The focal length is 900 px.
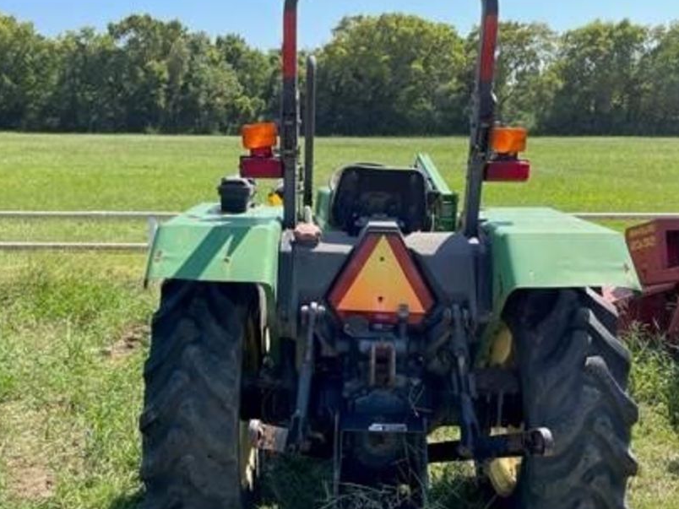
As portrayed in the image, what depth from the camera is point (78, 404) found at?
15.5 ft

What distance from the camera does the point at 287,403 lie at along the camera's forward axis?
10.8ft

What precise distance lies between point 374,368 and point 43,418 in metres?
2.36

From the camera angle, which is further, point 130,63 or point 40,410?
point 130,63

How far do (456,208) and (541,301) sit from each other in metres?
1.80

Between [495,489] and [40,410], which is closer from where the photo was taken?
[495,489]

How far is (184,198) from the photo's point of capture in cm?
1869

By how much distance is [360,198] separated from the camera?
12.7 feet

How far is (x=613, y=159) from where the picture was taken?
3743 cm

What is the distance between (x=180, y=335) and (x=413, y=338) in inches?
31.1

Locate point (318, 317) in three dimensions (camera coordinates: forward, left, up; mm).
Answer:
(2988, 69, -212)

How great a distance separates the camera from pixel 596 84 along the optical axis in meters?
69.3

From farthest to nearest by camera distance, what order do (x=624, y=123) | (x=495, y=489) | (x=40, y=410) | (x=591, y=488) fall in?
(x=624, y=123)
(x=40, y=410)
(x=495, y=489)
(x=591, y=488)

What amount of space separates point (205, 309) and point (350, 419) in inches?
24.0

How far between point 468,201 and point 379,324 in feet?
1.97

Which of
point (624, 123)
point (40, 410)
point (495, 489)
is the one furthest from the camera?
point (624, 123)

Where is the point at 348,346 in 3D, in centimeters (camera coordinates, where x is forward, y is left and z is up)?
(303, -3, -31)

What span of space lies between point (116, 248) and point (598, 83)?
65.6 m

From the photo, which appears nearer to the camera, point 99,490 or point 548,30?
point 99,490

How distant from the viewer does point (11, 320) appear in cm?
633

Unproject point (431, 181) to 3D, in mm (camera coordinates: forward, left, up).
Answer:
(4999, -508, 408)

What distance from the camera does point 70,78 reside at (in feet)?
229

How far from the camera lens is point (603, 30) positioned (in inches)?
3045
